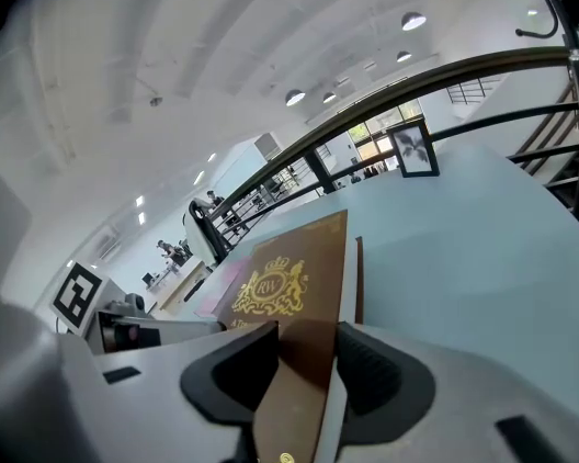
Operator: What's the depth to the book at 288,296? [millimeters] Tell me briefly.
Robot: 126 mm from the camera.
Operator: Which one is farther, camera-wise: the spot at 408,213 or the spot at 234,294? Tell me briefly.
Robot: The spot at 408,213 sits farther back.
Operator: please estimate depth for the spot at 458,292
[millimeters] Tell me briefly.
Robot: It's about 132 mm away.
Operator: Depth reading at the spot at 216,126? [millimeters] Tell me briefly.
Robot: That's 3599 mm.
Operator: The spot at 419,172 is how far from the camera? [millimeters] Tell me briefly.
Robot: 365 mm.
